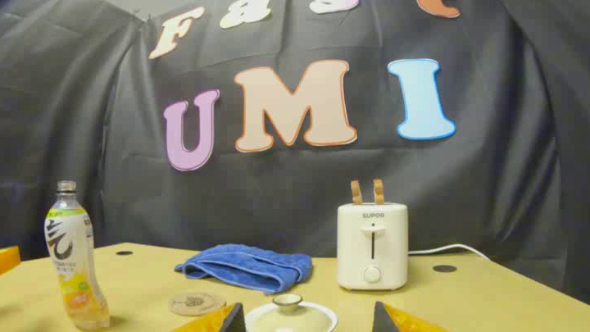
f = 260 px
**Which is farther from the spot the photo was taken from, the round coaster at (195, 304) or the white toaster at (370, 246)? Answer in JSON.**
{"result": "white toaster"}

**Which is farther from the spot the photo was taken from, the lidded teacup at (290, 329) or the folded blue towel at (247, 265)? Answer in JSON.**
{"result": "folded blue towel"}

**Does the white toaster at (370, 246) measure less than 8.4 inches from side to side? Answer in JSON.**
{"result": true}

